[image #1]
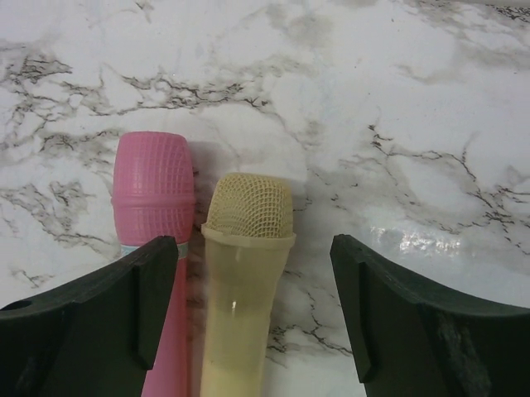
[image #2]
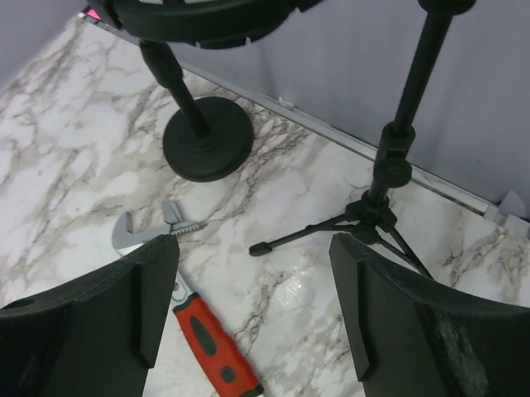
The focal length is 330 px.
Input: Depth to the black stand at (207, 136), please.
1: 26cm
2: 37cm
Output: 2
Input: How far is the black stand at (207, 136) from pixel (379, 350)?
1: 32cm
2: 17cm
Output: 1
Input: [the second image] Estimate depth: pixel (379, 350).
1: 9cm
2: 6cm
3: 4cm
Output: 1
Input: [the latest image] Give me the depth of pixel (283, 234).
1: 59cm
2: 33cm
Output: 2
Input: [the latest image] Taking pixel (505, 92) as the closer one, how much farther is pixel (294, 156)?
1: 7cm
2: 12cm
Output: 2
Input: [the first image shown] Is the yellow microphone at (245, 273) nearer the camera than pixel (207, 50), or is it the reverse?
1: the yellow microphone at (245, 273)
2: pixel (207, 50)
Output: 1
